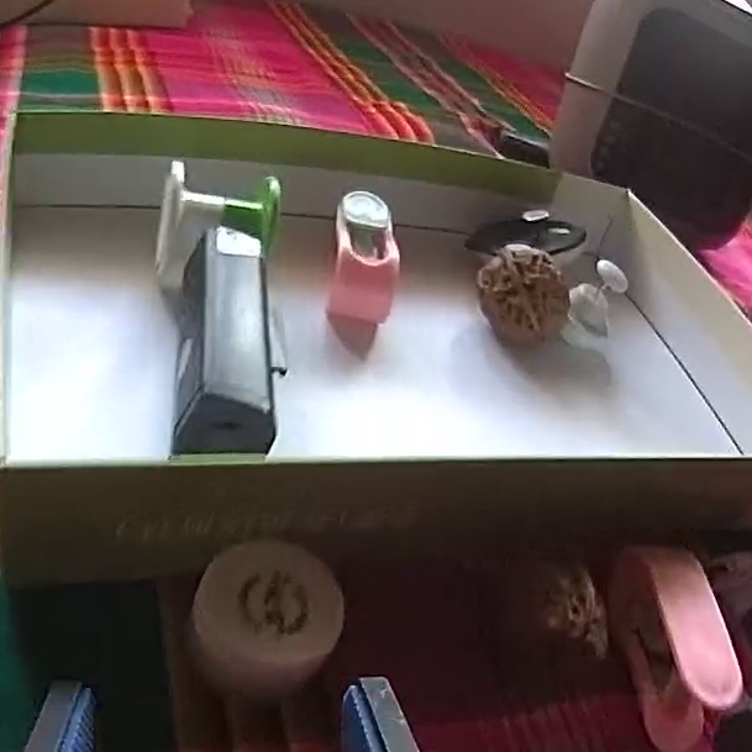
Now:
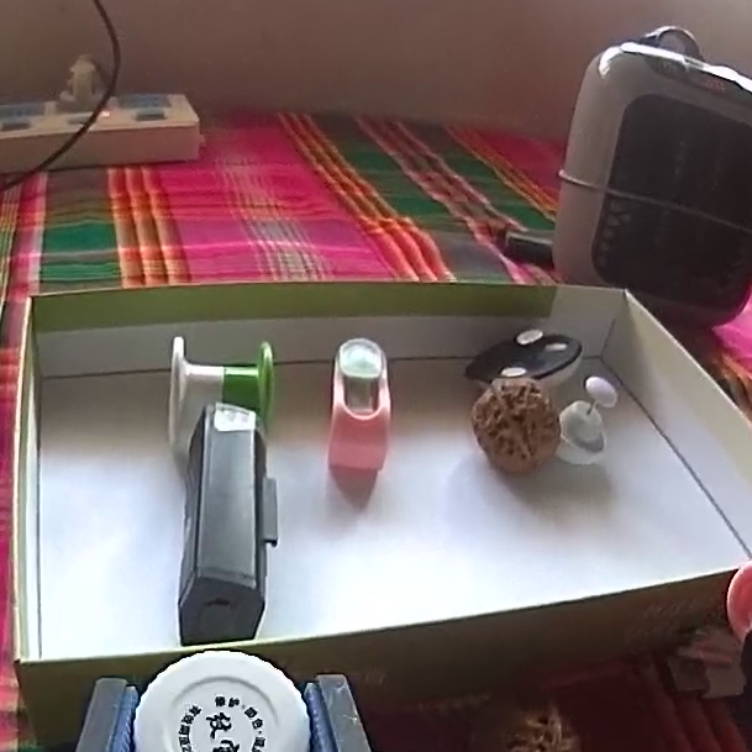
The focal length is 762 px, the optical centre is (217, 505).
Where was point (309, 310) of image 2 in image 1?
[310, 160]
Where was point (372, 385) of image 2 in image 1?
[377, 235]
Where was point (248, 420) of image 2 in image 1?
[253, 247]
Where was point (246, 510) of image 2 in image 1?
[254, 333]
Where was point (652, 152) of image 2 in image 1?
[664, 66]
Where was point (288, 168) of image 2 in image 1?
[278, 46]
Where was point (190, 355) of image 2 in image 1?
[188, 182]
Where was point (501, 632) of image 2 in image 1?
[533, 481]
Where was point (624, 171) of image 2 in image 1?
[633, 79]
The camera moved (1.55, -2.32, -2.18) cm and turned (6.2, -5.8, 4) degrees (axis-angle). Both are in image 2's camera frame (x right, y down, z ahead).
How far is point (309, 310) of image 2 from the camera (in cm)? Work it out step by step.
In image 1: (310, 160)
Lens distortion: too large to triangulate
Estimated depth ≈ 26.4 cm
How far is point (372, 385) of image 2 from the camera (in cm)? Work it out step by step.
In image 1: (377, 235)
Lens distortion: too large to triangulate
Estimated depth ≈ 23.9 cm
